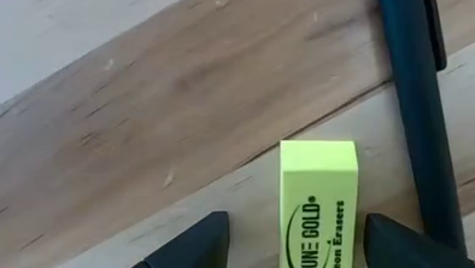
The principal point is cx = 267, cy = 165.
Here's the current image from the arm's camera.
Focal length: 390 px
Question: Work out the vector from the gripper's fingertips to the small yellow eraser, giving x, y, z in centimeters along the camera axes x right, y down, z forward.
Answer: (0.2, -2.0, -2.1)

